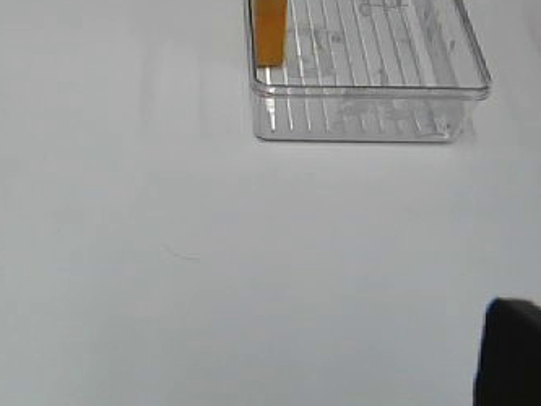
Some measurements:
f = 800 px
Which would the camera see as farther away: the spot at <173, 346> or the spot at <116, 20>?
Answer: The spot at <116, 20>.
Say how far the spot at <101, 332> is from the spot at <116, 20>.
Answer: 236 millimeters.
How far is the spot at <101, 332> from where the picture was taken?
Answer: 390 millimeters.
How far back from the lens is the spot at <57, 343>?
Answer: 384 millimeters.
